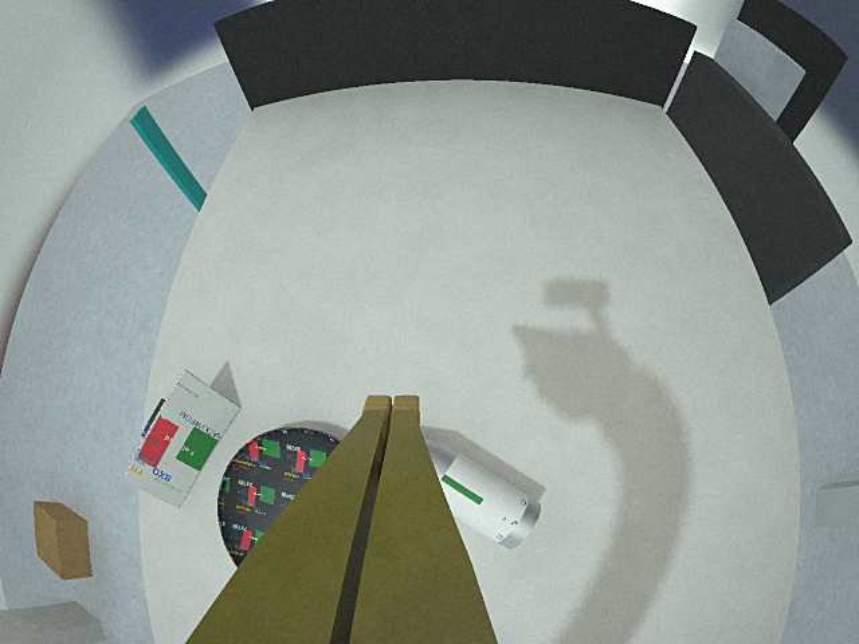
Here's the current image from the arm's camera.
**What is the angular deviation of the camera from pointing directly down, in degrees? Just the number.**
23

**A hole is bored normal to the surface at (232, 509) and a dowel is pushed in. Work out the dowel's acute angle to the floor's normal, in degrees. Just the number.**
30

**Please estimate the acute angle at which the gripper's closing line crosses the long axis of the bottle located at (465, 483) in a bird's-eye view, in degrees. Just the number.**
36

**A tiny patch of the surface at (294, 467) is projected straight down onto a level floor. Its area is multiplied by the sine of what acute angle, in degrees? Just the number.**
90

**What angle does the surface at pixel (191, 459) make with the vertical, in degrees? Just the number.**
38

